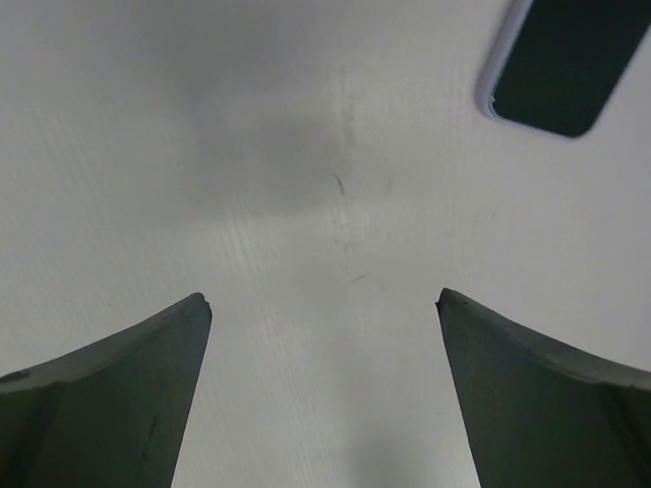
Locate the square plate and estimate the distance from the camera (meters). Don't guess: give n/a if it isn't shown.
n/a

What's the distance to the phone from the camera position in meters? Roughly is fine. Digits only. Don't guess: give n/a if it isn't shown.
0.21

